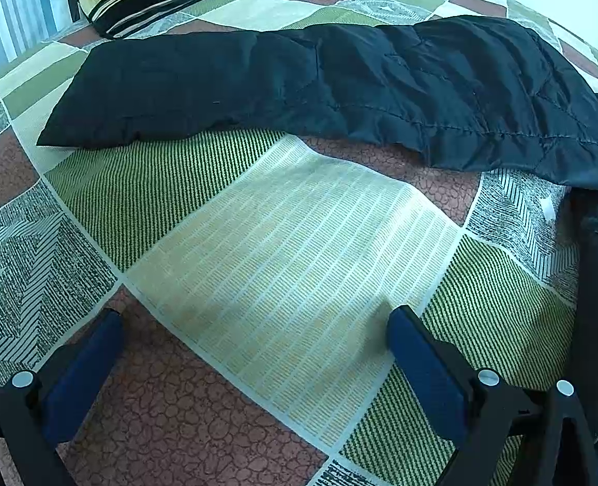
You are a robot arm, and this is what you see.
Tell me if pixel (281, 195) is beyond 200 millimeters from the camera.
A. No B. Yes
A.

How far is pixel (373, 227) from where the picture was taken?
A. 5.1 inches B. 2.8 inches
A.

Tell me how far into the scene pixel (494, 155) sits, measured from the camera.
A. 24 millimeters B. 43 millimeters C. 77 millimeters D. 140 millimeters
D.

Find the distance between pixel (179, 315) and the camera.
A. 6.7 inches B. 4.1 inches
B.

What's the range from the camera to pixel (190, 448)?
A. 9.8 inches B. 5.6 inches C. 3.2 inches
C.

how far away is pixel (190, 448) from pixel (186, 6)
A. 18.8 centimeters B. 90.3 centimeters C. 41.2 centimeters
C.

